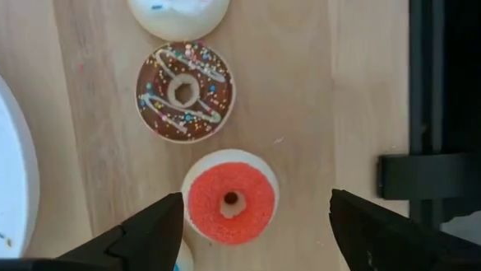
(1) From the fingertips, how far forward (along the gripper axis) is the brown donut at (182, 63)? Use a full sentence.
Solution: The axial distance from the jaws to the brown donut at (182, 63) is 3.1 centimeters.
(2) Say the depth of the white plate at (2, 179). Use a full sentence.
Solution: In this image, the depth of the white plate at (2, 179) is roughly 12.7 centimeters.
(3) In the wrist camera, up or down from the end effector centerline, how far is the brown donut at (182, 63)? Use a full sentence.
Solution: Viewed through the wrist-mounted camera, the brown donut at (182, 63) is displaced vertically from the gripper's boresight by 5.2 centimeters up.
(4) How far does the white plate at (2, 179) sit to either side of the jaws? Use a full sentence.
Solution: The side-to-side move that centers the gripper on the white plate at (2, 179) is 12.0 centimeters left.
